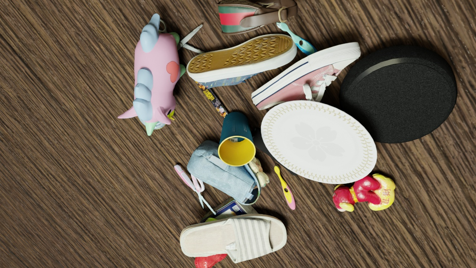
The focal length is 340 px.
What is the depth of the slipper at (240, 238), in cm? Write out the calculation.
Edges: (181, 250), (285, 228)
Real span across the view ~ 26.9 cm
Apparent span = sqrt((285 - 181)**2 + (250 - 228)**2) = 106 px
Distance from the camera = focal length * real span / apparent span = 340 * 26.9 / 106 = 86.3 cm
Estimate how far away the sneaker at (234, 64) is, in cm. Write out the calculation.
Edges: (190, 77), (295, 44)
Real span across the view ~ 23.2 cm
Apparent span = sqrt((295 - 190)**2 + (77 - 44)**2) = 110 px
Distance from the camera = focal length * real span / apparent span = 340 * 23.2 / 110 = 71.7 cm
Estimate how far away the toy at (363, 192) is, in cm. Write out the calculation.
Edges: (333, 193), (394, 192)
Real span across the view ~ 13.7 cm
Apparent span = sqrt((394 - 333)**2 + (193 - 192)**2) = 61 px
Distance from the camera = focal length * real span / apparent span = 340 * 13.7 / 61 = 76.4 cm
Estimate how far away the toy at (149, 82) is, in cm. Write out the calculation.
Edges: (173, 32), (148, 135)
Real span across the view ~ 22.2 cm
Apparent span = sqrt((173 - 148)**2 + (135 - 32)**2) = 106 px
Distance from the camera = focal length * real span / apparent span = 340 * 22.2 / 106 = 71.2 cm
